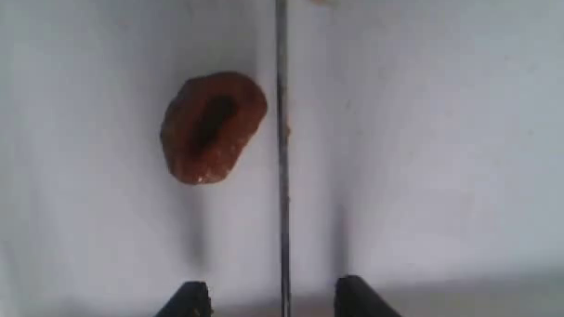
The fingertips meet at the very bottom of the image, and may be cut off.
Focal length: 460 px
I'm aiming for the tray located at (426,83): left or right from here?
right
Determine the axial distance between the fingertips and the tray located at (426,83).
1.6 centimetres
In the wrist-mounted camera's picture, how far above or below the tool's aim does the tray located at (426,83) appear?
5.7 centimetres up
